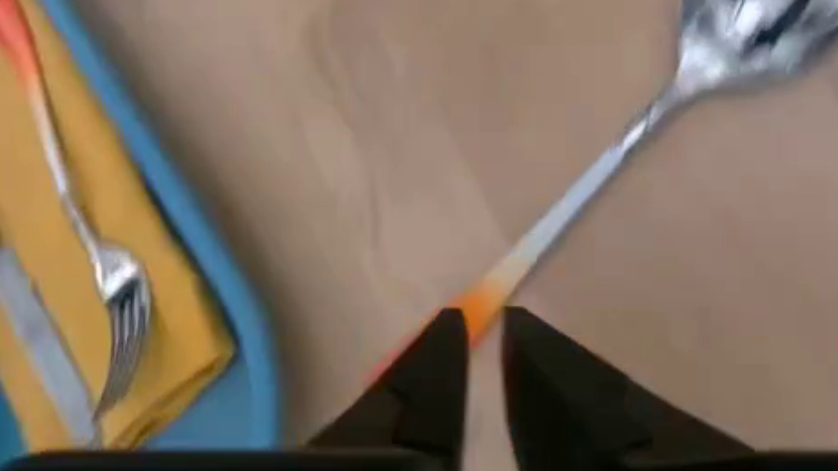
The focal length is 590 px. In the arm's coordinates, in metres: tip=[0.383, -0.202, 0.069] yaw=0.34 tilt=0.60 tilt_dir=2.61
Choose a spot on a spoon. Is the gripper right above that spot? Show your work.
Spoon: pixel (711, 46)
Spot straight below the gripper: (551, 313)
Error right in the picture ≈ 0.044 m
Error up in the picture ≈ 0.069 m
Picture right, in the arm's axes = (cos(yaw), sin(yaw)) = (cos(0.34), sin(0.34)) = (0.943, 0.333)
Picture up, in the arm's axes = (-sin(yaw), cos(yaw)) = (-0.333, 0.943)
Move = error right × picture right + error up × picture up = 0.044 × (0.943, 0.333) + 0.069 × (-0.333, 0.943) = (0.019, 0.080) m
New position = tip + move = (0.383, -0.202) + (0.019, 0.080) = (0.402, -0.122) m
Length of the move = √(0.019² + 0.080²) = 0.082 m
Lined up (within 0.02 m)? 0.082 ≥ 0.02, so no
